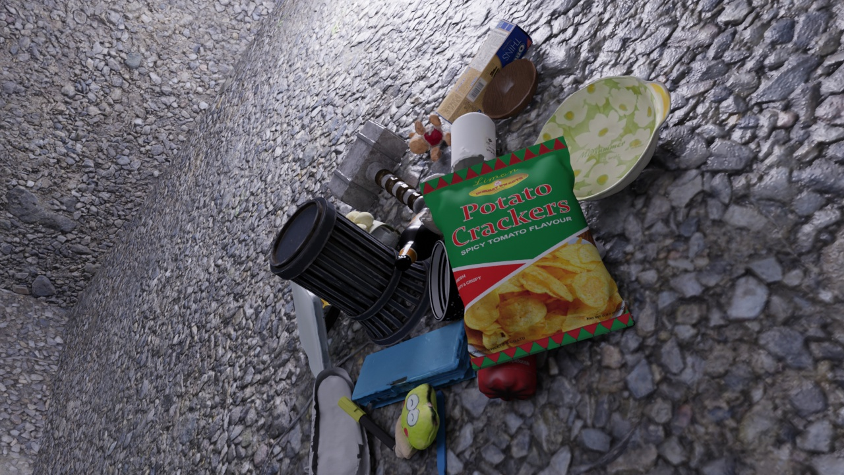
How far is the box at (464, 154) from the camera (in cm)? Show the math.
Edge pixels: (419, 184), (496, 145)
Real size ≈ 14.8 cm
Apparent size = √((496 - 419)² + (184 - 145)²) = 86 px
Focal length ≈ 610 px
Distance = focal length × real size / apparent size = 610 × 14.8 / 86 = 105.0 cm
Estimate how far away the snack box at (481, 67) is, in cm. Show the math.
Edge pixels: (519, 27), (445, 120)
Real size ≈ 21.9 cm
Apparent size = √((519 - 445)² + (120 - 27)²) = 119 px
Distance = focal length × real size / apparent size = 610 × 21.9 / 119 = 112.3 cm
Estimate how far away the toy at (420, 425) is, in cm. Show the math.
Edge pixels: (427, 383), (406, 459)
Real size ≈ 11.3 cm
Apparent size = √((427 - 406)² + (459 - 383)²) = 79 px
Distance = focal length × real size / apparent size = 610 × 11.3 / 79 = 87.3 cm
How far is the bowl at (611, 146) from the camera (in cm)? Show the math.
Edge pixels: (571, 165), (668, 90)
Real size ≈ 16.5 cm
Apparent size = √((668 - 571)² + (165 - 90)²) = 123 px
Distance = focal length × real size / apparent size = 610 × 16.5 / 123 = 81.8 cm
